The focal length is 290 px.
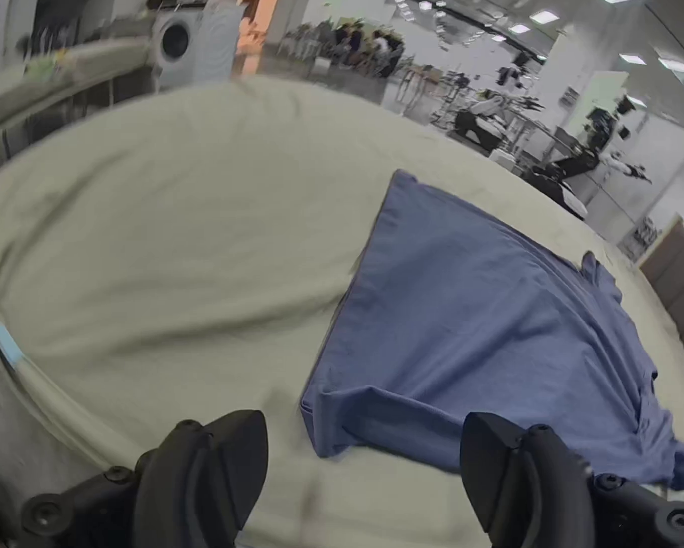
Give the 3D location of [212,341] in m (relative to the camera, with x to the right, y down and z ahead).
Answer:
(-0.096, 0.048, 0.192)

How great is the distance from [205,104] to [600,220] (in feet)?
12.255

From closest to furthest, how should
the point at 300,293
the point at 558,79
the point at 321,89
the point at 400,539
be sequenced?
the point at 400,539
the point at 300,293
the point at 321,89
the point at 558,79

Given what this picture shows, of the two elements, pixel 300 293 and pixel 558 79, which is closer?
pixel 300 293

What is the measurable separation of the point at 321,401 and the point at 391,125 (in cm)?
82.2

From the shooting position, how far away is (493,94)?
10.067 ft

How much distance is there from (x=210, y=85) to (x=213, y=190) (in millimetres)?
642

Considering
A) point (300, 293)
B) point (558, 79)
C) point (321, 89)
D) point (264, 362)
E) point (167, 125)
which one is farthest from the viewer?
point (558, 79)

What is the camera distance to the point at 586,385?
252 mm

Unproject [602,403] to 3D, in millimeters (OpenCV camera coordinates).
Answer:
(338, 166, 239)

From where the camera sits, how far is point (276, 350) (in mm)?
203

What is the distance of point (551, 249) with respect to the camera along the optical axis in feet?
1.661

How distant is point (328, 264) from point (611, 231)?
3.442m

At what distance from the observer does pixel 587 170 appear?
191.8 centimetres

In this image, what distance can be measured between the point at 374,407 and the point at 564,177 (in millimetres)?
2986

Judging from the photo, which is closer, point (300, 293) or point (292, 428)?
point (292, 428)

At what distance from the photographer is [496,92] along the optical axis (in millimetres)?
3017

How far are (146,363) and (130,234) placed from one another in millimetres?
143

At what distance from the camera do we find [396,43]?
5.229 metres

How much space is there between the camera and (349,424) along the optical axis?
0.173 meters

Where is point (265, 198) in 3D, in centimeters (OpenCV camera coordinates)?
(-9.2, -9.0, 32.7)

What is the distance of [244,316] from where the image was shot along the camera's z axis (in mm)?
213

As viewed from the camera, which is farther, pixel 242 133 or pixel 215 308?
pixel 242 133
